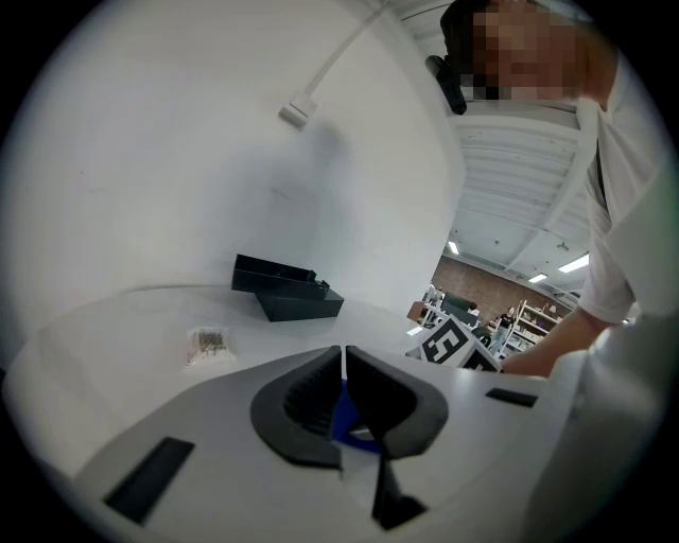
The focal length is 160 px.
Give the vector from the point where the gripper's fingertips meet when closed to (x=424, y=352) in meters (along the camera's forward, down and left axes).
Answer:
(0.061, 0.049, -0.097)

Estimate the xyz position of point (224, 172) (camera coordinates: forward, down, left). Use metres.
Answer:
(0.330, -0.256, 0.301)

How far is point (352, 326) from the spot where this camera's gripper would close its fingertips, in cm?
43.1

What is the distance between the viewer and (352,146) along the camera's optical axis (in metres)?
0.535

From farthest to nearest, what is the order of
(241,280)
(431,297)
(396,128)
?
(431,297) → (396,128) → (241,280)

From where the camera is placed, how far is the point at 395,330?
60.6 cm

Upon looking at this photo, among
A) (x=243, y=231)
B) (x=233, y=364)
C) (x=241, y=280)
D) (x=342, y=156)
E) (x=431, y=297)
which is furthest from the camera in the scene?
(x=431, y=297)

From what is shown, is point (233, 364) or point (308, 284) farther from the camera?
point (308, 284)

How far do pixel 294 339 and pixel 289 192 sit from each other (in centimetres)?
42.6

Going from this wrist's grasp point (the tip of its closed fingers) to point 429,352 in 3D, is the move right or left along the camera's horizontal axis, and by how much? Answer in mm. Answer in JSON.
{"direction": "right", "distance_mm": 99}

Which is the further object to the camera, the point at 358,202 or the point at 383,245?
the point at 383,245

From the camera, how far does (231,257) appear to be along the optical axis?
0.422 metres

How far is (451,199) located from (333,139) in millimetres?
1570

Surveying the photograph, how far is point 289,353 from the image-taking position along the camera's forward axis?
0.972ft

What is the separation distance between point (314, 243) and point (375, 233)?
353mm

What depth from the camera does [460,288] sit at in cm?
465.6

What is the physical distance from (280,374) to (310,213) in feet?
1.753

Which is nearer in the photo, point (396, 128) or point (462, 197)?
point (396, 128)

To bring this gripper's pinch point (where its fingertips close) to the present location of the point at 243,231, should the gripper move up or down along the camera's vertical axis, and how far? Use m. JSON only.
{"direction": "up", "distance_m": 0.164}

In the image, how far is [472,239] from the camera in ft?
11.705

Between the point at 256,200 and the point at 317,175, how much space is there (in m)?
0.225

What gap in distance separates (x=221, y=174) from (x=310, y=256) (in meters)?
0.391

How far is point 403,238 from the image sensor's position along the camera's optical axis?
100.1 cm

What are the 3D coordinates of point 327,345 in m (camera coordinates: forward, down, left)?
(0.373, 0.186, 0.030)

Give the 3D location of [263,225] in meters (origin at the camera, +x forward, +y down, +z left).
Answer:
(0.452, -0.135, 0.230)

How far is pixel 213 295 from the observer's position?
355 millimetres

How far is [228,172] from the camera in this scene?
1.103 ft
